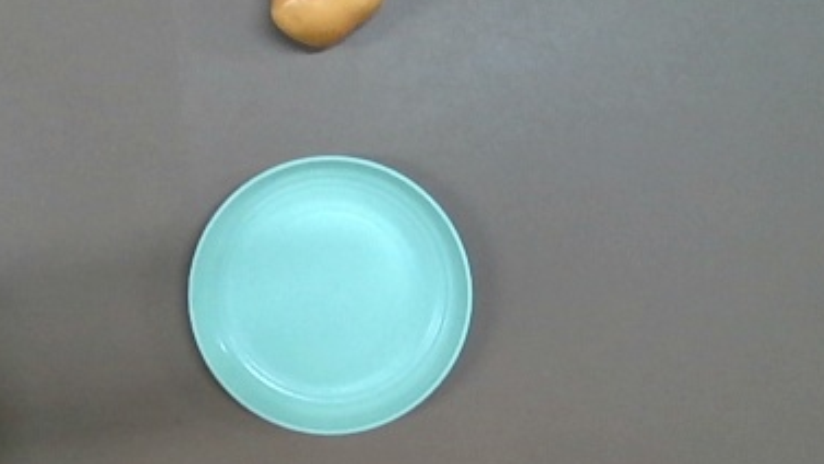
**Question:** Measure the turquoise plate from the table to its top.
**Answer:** 19 mm

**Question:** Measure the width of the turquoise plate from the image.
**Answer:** 198 mm

